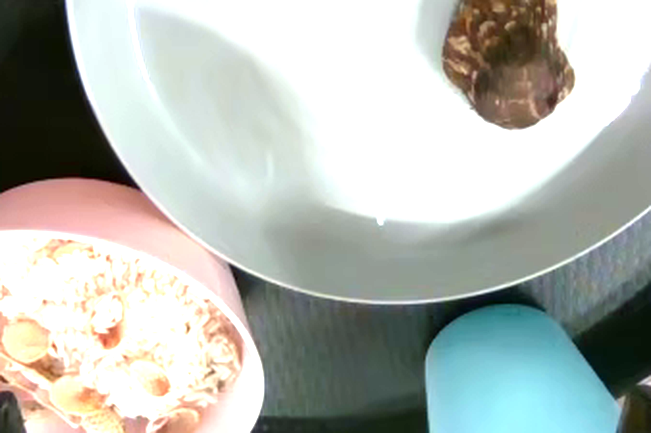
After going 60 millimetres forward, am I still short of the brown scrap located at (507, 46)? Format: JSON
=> {"estimate": true}
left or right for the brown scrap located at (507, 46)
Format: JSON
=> {"estimate": "right"}
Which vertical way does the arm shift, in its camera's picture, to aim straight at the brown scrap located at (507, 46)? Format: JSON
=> {"estimate": "up"}
